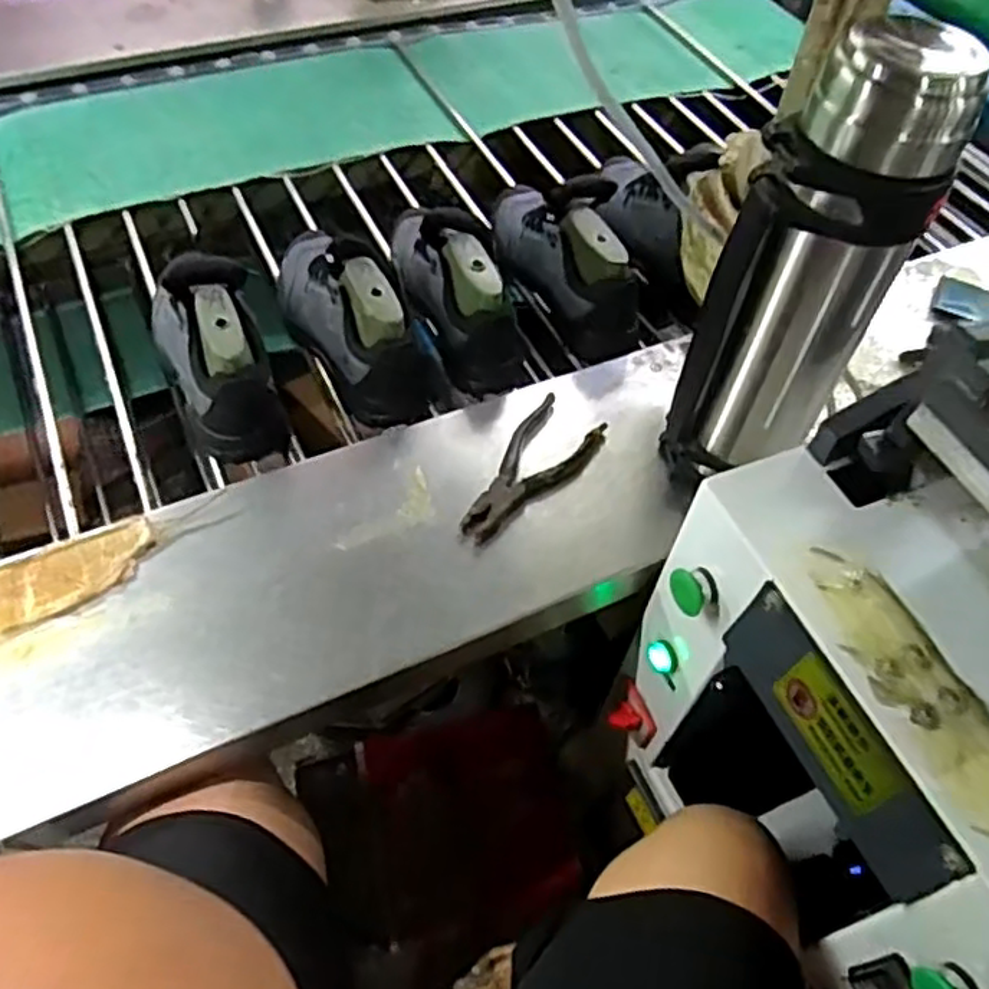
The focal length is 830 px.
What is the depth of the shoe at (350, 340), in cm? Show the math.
Edges: (307, 231), (384, 430)
True size across the view ~ 23.6 cm
Apparent size = sqrt((384 - 307)**2 + (430 - 231)**2) = 213 px
Depth = focal length * true size / apparent size = 830 * 23.6 / 213 = 92.0 cm
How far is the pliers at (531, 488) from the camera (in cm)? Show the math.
Edges: (554, 406), (460, 524)
True size across the view ~ 14.6 cm
Apparent size = sqrt((554 - 460)**2 + (524 - 406)**2) = 151 px
Depth = focal length * true size / apparent size = 830 * 14.6 / 151 = 80.3 cm
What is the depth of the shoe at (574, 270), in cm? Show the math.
Edges: (550, 190), (594, 363)
True size across the view ~ 21.0 cm
Apparent size = sqrt((594 - 550)**2 + (363 - 190)**2) = 179 px
Depth = focal length * true size / apparent size = 830 * 21.0 / 179 = 97.4 cm
